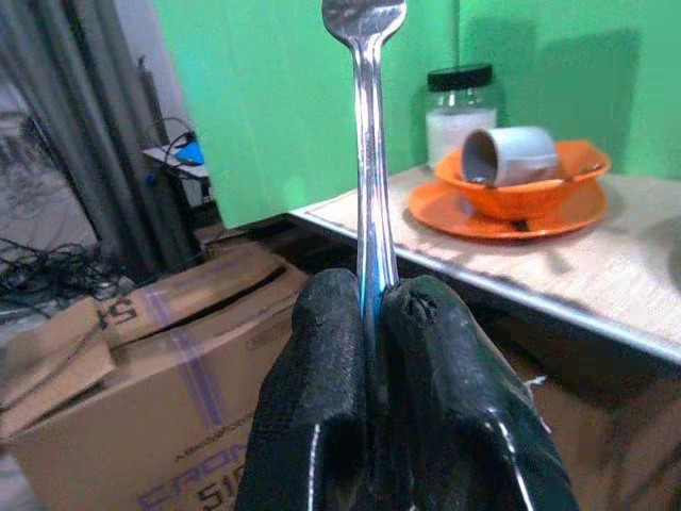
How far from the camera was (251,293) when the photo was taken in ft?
2.604

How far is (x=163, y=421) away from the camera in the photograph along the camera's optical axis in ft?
2.077

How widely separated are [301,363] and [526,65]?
2.187 ft

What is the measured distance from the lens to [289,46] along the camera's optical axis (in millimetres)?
594

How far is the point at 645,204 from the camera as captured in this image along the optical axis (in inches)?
18.85

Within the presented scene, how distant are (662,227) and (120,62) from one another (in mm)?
1374

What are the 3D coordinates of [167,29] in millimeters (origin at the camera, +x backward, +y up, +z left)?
(-519, 274, 211)

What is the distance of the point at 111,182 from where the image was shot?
4.142 ft

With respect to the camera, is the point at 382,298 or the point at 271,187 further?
the point at 271,187

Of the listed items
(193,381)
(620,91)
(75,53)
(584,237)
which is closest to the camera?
(584,237)

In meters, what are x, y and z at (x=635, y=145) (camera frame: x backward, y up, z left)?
(-0.533, 0.138, -0.361)

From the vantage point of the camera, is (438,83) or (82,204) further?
(82,204)

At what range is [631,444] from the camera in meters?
0.524

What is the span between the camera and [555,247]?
1.378 feet

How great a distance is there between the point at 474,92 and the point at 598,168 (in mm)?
246

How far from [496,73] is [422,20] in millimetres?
144

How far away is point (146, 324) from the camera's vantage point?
0.743m
